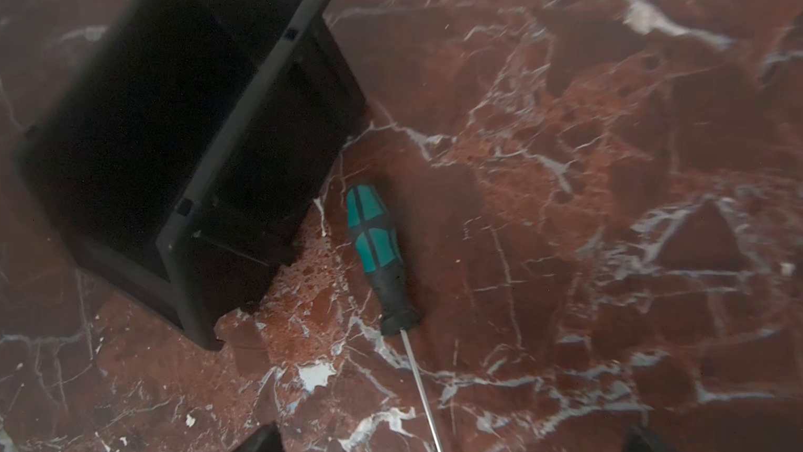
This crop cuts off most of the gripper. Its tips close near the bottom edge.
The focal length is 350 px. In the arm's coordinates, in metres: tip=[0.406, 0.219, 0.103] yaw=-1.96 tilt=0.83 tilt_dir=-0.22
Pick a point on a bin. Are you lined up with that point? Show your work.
Bin: at (242, 124)
Spot straight below the gripper: (480, 410)
Gap right in the image: about -0.095 m
Gap up in the image: about 0.116 m
Image right, in the arm's axes = (cos(yaw), sin(yaw)) = (cos(-1.96), sin(-1.96)) = (-0.379, -0.925)
Image up, in the arm's axes = (-sin(yaw), cos(yaw)) = (0.925, -0.379)
Move = gap right * image right + gap up * image up = -0.095 * (-0.379, -0.925) + 0.116 * (0.925, -0.379) = (0.143, 0.044) m
Target = tip + move = (0.406, 0.219) + (0.143, 0.044) = (0.549, 0.263) m
Length of the move = sqrt(0.143^2 + 0.044^2) = 0.150 m
Lined up (within 0.02 m)? 0.150 >= 0.02, so no
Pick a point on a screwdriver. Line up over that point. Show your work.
Screwdriver: at (378, 250)
Spot straight below the gripper: (480, 410)
Gap right in the image: about -0.049 m
Gap up in the image: about 0.076 m
Image right, in the arm's axes = (cos(yaw), sin(yaw)) = (cos(-1.96), sin(-1.96)) = (-0.379, -0.925)
Image up, in the arm's axes = (-sin(yaw), cos(yaw)) = (0.925, -0.379)
Move = gap right * image right + gap up * image up = -0.049 * (-0.379, -0.925) + 0.076 * (0.925, -0.379) = (0.089, 0.017) m
Target = tip + move = (0.406, 0.219) + (0.089, 0.017) = (0.495, 0.236) m
Length of the move = sqrt(0.089^2 + 0.017^2) = 0.091 m
Lined up to begin with (within 0.02 m)? 0.091 >= 0.02, so no
